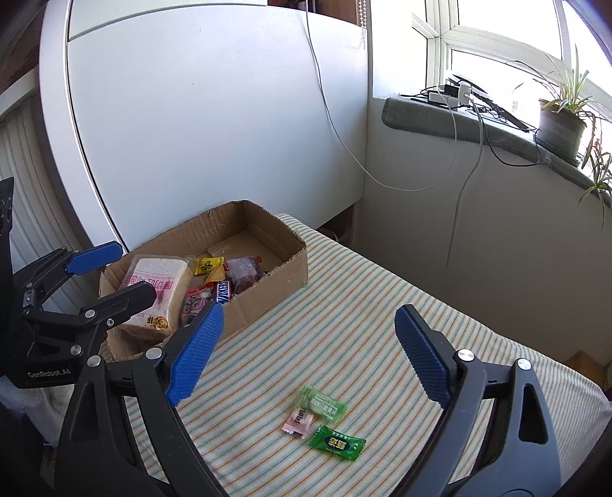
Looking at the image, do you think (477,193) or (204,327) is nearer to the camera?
(204,327)

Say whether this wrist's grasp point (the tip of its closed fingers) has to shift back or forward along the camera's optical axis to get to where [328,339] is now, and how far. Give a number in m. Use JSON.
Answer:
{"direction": "forward", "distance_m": 0.109}

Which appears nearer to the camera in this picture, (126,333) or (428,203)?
(126,333)

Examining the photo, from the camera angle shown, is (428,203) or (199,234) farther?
(428,203)

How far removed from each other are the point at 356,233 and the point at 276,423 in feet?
2.240

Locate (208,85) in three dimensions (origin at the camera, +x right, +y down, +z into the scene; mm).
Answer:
(-138, -219, 254)

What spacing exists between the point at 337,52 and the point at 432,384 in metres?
0.552

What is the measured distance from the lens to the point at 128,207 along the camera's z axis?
24.8 centimetres

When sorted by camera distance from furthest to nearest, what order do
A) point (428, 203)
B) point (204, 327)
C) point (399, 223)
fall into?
1. point (399, 223)
2. point (428, 203)
3. point (204, 327)

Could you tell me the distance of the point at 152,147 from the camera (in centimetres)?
24.2

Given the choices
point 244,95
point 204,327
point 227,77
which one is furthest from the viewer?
point 244,95

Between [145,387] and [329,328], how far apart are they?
0.717 ft

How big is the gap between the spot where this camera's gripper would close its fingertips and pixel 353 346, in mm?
133

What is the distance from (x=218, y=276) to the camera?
10.92 inches

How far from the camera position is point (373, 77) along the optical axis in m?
0.479

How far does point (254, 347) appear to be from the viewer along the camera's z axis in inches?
9.09

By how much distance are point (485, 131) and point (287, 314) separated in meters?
0.518

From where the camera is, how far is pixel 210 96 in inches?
10.46

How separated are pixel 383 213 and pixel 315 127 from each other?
34.3 centimetres

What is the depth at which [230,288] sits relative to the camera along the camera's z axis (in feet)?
0.865

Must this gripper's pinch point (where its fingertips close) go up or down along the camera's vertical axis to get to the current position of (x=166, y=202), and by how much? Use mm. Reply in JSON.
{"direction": "up", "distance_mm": 92}

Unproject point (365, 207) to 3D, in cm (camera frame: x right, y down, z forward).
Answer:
(18.0, -10.7, 70.9)

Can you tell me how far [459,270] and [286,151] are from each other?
20.87 inches

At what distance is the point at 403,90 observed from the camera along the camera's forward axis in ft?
1.997

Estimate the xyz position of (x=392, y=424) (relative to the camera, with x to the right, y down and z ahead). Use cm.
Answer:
(7.8, 16.9, 15.8)

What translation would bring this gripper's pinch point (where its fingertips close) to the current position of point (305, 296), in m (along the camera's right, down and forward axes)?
(-0.003, 0.031, 0.156)

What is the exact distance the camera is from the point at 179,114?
0.247 metres
